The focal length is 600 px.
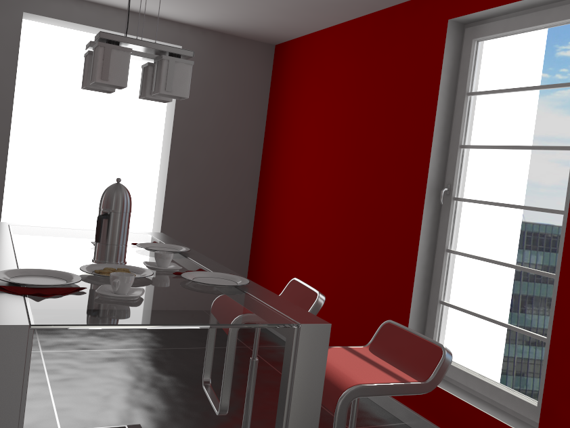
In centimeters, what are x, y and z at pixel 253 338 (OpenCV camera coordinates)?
(-26, 103, 498)

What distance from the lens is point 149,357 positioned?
4.20 meters

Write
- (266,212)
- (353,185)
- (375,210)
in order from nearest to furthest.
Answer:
(375,210) → (353,185) → (266,212)

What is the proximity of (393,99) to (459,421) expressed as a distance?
2017 mm

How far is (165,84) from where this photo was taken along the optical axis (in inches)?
76.0

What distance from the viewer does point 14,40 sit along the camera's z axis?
15.6 feet

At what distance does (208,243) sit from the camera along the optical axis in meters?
5.67

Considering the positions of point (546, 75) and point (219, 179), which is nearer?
point (546, 75)

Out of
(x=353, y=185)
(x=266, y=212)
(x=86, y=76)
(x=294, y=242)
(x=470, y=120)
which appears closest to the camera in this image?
(x=86, y=76)

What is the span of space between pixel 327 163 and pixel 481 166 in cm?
152

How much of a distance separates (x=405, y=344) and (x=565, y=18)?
1856 mm

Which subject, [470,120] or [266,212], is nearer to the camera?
[470,120]

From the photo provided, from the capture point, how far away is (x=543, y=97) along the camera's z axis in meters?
3.01

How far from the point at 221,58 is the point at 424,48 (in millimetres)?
2372

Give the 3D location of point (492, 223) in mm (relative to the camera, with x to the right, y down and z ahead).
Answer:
(1131, 53, 3254)

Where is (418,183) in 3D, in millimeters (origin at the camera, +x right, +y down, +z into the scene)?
(814, -189, 3656)

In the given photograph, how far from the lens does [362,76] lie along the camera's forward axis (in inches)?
170

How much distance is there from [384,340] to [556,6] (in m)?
1.95

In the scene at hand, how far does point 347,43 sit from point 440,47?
3.65 feet

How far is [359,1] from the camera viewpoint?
4.02 meters

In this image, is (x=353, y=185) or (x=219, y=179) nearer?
(x=353, y=185)

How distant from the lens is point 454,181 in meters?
3.53

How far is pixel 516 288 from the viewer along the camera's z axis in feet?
10.1
